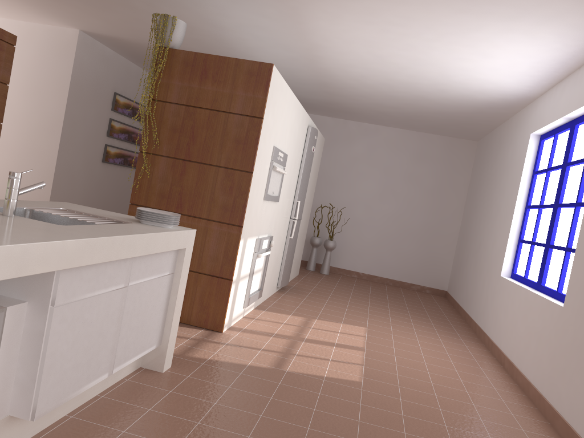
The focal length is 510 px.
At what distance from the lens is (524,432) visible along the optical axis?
293cm

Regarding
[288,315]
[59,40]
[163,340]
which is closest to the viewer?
[163,340]

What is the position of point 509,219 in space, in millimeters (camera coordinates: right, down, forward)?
(2203, 9, 5120)

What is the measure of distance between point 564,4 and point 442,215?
206 inches

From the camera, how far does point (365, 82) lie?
565 centimetres

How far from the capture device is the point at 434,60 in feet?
14.6

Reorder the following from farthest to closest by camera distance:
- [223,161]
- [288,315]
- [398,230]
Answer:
[398,230]
[288,315]
[223,161]

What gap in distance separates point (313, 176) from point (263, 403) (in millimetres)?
4520

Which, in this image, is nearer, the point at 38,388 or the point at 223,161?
the point at 38,388

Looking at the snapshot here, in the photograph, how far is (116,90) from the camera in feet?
22.1

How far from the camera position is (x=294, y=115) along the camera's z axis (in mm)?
4772

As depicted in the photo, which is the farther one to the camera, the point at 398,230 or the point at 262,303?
the point at 398,230

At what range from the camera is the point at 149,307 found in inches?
98.7

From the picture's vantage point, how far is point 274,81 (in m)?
3.76

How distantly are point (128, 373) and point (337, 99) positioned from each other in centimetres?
504

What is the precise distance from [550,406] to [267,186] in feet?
8.34

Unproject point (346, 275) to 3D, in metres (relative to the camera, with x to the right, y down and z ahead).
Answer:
(0.89, 0.92, 8.26)

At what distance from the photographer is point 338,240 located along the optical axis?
27.2 ft

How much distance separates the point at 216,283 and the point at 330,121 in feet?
16.9

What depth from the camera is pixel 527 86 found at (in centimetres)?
466

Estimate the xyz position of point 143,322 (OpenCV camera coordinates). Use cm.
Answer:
(-73, 51, 248)

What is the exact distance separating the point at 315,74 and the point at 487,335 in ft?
10.9

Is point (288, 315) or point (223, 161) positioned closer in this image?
point (223, 161)
